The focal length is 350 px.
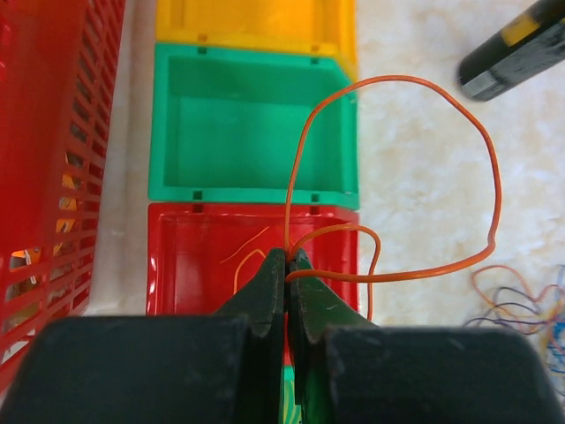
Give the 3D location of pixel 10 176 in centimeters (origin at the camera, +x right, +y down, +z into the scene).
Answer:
(-12.1, -1.6, 14.9)

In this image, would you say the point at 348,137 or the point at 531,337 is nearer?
the point at 348,137

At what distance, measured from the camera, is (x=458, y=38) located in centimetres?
39.6

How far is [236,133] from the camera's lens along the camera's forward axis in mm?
338

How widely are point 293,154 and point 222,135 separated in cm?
7.2

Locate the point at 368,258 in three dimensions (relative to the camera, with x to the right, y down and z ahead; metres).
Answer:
(0.084, 0.047, 0.356)

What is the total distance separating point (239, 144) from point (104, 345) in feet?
1.04

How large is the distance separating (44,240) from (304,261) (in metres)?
0.16

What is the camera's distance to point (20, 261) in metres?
0.18

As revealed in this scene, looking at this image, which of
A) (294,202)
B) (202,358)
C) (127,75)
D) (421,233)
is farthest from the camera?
(421,233)

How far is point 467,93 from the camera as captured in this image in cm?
38.0

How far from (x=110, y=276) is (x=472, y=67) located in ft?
1.36

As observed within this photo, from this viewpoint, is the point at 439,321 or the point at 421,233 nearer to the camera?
the point at 439,321

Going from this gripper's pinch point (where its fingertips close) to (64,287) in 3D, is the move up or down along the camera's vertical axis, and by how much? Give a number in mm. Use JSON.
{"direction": "down", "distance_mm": 33}

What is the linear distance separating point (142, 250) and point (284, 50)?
214 mm

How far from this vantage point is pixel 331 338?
0.03m

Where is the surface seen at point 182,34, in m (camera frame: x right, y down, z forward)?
(-0.079, -0.134, 0.258)

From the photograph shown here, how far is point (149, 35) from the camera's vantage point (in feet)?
1.09

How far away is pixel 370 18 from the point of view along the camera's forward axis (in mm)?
377

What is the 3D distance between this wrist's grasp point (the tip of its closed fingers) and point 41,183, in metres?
0.14

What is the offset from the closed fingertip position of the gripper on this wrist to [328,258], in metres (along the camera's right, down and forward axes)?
(0.039, 0.024, 0.180)

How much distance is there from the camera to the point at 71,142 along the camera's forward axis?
0.22m

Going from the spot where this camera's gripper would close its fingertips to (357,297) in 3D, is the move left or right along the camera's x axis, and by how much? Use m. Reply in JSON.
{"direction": "right", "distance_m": 0.064}

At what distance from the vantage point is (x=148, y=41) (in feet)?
1.09

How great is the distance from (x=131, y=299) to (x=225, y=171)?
14.5 cm

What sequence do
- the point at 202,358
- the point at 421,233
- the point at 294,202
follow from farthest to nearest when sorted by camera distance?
the point at 421,233 > the point at 294,202 > the point at 202,358

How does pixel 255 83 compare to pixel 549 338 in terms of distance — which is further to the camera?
pixel 549 338
